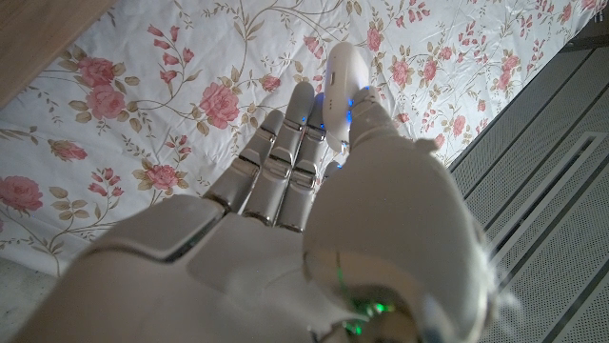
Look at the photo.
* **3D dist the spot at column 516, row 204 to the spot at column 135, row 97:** 66.0 inches
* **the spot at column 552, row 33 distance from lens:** 28.2 inches
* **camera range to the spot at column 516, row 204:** 45.7 inches
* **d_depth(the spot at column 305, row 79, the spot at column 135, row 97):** 4.4 inches
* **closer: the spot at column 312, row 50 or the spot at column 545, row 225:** The spot at column 312, row 50
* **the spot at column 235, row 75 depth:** 18.1 inches
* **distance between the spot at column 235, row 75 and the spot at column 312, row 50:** 7.3 inches
